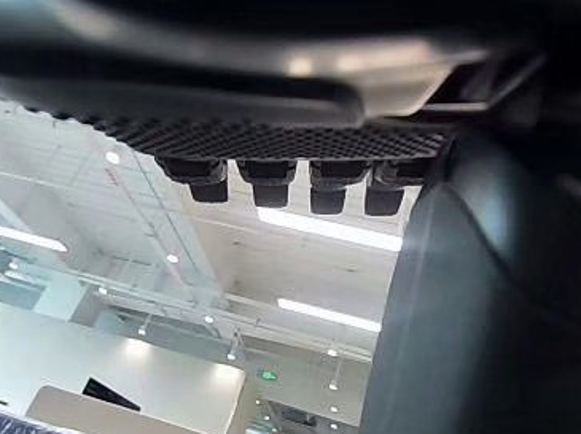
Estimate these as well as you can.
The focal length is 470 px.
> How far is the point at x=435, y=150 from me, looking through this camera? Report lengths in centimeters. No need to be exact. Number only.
7
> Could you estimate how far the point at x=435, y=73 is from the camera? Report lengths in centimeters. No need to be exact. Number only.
5
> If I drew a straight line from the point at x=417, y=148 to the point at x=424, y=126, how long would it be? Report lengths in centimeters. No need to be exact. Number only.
1
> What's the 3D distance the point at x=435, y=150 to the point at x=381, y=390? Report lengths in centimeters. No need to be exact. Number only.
3
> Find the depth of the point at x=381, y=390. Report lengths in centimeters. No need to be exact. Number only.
6
